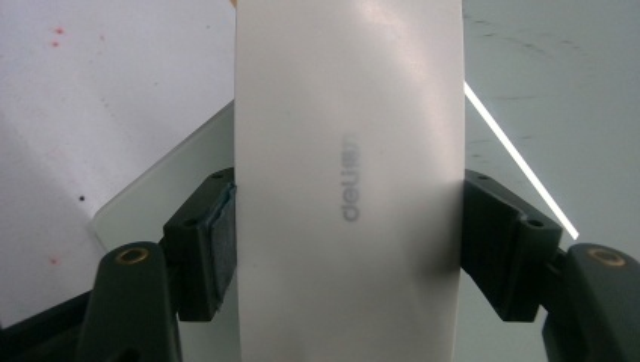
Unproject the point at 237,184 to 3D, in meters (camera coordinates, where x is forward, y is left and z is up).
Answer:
(0.090, 0.022, -0.001)

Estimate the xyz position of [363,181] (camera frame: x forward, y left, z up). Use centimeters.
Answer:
(9.0, -1.2, 0.0)

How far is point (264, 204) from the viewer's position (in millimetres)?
90

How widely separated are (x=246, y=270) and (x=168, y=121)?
148mm

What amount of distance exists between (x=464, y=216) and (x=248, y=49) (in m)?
0.07

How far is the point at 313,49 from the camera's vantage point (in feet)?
0.29

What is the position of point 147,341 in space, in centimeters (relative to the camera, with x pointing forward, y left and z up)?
(4.9, 2.6, -2.4)

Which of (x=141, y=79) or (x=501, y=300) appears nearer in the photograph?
(x=501, y=300)

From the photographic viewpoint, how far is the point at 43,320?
0.06 meters

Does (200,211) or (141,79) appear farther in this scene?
(141,79)

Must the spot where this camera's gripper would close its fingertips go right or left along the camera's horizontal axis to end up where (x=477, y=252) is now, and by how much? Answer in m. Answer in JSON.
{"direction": "right", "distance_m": 0.033}

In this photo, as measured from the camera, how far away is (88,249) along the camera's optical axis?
13.2 centimetres

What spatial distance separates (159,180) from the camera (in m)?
0.13

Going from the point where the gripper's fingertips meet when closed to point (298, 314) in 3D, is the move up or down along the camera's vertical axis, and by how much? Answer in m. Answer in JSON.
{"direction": "down", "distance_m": 0.029}

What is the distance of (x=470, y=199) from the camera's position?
0.09 meters

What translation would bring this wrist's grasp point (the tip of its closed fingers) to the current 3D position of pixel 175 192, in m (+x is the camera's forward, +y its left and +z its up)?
(0.014, 0.064, 0.004)

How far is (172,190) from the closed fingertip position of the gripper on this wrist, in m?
0.07

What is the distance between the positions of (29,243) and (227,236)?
90 mm

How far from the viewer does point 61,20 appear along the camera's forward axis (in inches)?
7.22

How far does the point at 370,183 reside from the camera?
3.55 inches

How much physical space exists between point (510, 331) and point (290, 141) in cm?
8.7

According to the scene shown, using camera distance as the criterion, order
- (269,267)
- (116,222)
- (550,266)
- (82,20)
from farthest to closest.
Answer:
1. (82,20)
2. (116,222)
3. (269,267)
4. (550,266)

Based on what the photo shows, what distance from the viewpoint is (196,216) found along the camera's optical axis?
2.86 inches

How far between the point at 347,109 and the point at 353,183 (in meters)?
0.02

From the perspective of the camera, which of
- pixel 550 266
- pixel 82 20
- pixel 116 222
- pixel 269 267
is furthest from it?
pixel 82 20

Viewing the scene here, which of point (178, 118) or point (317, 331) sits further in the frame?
point (178, 118)

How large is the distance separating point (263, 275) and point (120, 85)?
0.16m
